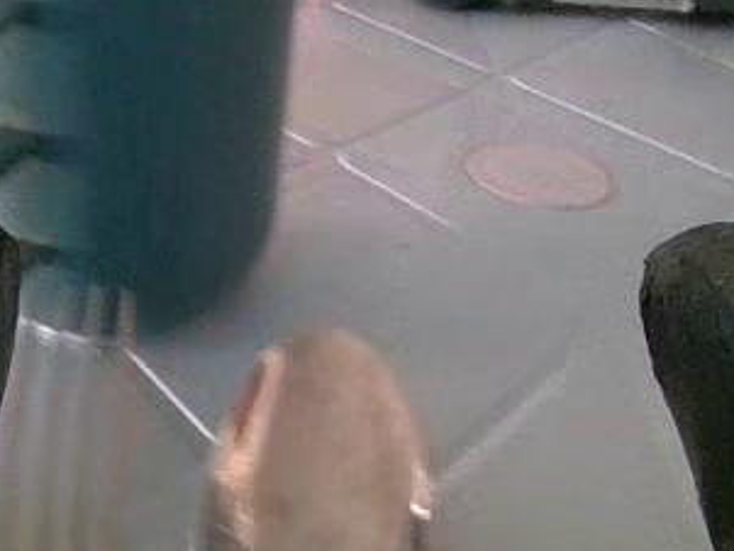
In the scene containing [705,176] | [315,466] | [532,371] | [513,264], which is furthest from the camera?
[705,176]

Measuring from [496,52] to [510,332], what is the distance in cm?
20.2

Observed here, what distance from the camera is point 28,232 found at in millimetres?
190

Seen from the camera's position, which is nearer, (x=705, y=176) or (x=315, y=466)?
(x=315, y=466)

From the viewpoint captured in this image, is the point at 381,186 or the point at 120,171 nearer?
the point at 120,171

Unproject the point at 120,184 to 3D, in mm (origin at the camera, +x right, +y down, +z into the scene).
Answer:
(-47, -18, 183)

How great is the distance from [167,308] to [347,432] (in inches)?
1.98

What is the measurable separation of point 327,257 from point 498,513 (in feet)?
0.29

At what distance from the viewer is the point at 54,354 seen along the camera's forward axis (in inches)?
7.77

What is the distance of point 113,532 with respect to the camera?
0.16 metres

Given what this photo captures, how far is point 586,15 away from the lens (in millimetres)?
459

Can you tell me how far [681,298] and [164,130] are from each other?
0.364 ft

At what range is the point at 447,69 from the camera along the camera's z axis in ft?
1.24

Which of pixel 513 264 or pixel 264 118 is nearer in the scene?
pixel 264 118

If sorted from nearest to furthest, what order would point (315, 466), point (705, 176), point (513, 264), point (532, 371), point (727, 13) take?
point (315, 466)
point (532, 371)
point (513, 264)
point (705, 176)
point (727, 13)

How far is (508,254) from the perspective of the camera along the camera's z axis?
25.9 centimetres

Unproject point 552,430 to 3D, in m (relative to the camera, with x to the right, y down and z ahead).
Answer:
(0.036, 0.030, 0.201)

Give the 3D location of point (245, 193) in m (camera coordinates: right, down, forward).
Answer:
(-0.025, -0.017, 0.200)

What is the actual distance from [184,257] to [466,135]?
0.492ft

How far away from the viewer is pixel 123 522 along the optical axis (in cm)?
16.3

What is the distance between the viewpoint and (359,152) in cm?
30.3

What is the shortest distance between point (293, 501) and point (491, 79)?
24.4 centimetres

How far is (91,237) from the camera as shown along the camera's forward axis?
0.19m
